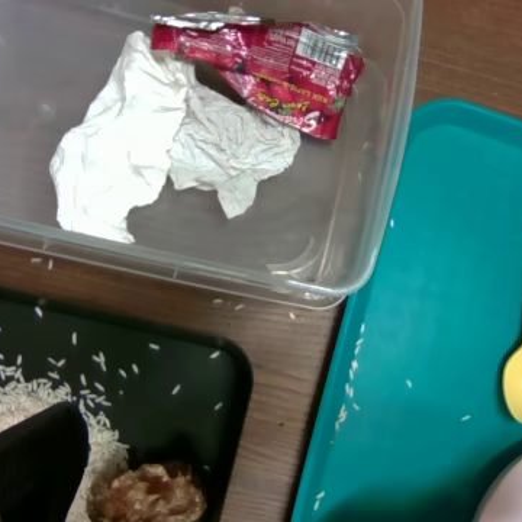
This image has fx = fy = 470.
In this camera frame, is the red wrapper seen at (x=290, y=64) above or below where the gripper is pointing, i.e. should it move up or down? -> Up
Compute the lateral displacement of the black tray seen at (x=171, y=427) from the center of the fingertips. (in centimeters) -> Left 9.0 cm
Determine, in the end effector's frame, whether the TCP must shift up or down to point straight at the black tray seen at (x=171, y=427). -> Down
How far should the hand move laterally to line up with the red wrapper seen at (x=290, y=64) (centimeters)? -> Left 1.5 cm
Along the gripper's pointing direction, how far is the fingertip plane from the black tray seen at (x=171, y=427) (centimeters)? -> 15.4 cm
